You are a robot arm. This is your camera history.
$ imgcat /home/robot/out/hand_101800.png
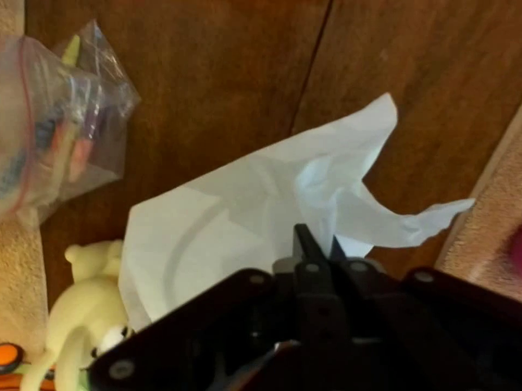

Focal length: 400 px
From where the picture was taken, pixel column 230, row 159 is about 11.2 inches away.
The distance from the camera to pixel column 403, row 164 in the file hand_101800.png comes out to 11.4 inches.
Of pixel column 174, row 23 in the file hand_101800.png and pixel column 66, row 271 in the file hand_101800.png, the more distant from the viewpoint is pixel column 66, row 271 in the file hand_101800.png.
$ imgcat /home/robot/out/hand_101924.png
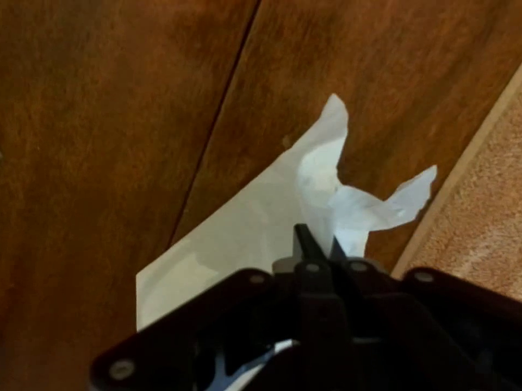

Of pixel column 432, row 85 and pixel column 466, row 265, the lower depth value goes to pixel column 432, row 85.
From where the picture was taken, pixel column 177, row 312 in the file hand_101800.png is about 4.1 inches away.
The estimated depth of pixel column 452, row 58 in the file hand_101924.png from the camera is 8.6 inches.
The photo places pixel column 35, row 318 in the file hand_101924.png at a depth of 10.1 inches.
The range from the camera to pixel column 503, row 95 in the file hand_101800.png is 10.5 inches.
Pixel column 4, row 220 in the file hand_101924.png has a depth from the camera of 9.1 inches.
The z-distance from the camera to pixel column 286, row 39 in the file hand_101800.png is 9.7 inches.
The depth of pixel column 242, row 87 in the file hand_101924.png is 8.5 inches.
